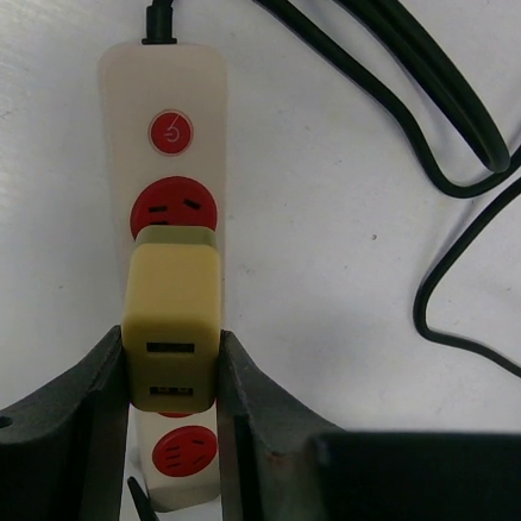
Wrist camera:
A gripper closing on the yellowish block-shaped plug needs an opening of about 2.7 cm.
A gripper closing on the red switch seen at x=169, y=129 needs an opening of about 1.6 cm.
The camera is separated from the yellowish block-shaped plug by 12.9 cm.
